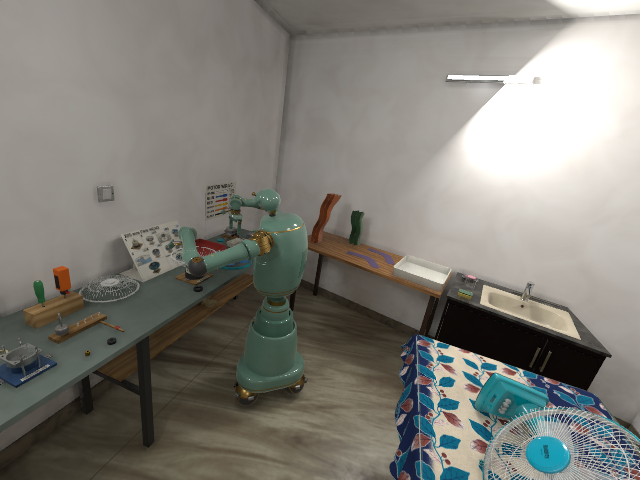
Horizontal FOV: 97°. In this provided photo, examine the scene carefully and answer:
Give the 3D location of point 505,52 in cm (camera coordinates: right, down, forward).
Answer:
(137.0, -138.4, 210.1)

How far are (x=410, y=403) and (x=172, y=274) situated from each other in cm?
154.2

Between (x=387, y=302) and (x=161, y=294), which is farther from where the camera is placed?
(x=387, y=302)

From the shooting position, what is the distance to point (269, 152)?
3.17 m

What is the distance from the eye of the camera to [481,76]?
216.0 centimetres

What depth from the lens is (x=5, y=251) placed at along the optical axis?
1.22 metres

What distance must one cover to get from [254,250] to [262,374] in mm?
914

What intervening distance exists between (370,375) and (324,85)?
2.78m

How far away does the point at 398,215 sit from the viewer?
9.068ft

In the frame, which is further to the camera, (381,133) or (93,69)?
(381,133)

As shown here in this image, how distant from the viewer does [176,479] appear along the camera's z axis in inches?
57.49

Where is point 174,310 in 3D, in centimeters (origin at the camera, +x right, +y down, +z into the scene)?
(-75.6, 36.6, 147.9)

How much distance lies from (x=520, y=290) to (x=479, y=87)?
65.47 inches

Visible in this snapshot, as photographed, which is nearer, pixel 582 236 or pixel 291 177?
pixel 582 236

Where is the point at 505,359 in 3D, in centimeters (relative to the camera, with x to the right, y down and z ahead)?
(128.4, 82.7, 196.9)

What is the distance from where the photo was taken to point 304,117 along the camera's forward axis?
3.11m

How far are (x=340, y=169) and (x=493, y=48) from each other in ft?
5.09

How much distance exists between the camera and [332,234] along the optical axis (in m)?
3.16

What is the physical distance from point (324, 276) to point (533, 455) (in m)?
2.61

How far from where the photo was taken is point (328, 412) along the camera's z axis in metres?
1.96

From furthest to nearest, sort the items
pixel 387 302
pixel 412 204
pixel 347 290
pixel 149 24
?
pixel 347 290, pixel 387 302, pixel 412 204, pixel 149 24

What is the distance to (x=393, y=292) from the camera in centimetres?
294.9

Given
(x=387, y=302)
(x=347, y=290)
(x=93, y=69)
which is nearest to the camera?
(x=93, y=69)
